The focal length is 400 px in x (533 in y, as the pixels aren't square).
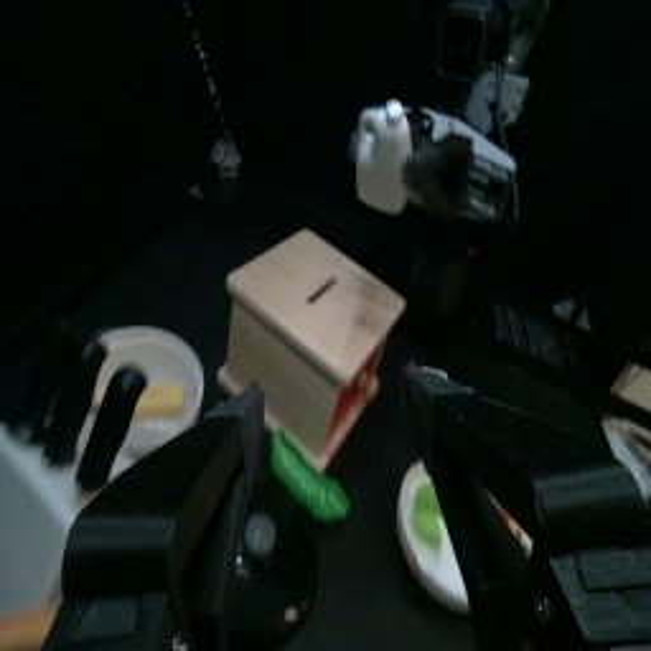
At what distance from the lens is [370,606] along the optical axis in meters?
0.38

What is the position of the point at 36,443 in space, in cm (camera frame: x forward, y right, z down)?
(22.8, -16.7, 5.0)

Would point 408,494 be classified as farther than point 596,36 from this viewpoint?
No

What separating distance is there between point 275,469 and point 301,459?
2.9cm

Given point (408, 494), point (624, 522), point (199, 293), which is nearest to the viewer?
point (624, 522)

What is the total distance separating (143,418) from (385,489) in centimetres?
27.1

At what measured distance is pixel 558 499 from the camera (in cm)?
7.2

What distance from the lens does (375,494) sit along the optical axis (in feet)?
1.50

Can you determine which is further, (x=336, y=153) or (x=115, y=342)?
(x=336, y=153)

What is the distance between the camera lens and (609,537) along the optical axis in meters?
0.07

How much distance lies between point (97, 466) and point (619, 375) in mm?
867

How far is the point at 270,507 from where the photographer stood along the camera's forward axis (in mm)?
395

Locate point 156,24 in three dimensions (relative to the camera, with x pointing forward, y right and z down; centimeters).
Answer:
(57.5, -24.8, -33.3)

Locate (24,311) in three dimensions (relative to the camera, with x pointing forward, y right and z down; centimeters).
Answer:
(47.6, -36.5, -1.5)

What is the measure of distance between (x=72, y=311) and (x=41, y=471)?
34.7cm

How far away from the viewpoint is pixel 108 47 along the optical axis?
510mm

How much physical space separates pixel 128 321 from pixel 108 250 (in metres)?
0.11

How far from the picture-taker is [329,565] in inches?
15.45

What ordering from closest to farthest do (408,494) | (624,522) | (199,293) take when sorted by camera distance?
(624,522) → (408,494) → (199,293)

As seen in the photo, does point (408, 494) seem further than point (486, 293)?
No

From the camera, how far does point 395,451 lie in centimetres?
50.7

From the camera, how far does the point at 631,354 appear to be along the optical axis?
74.1 cm

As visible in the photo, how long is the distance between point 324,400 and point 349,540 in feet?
0.37
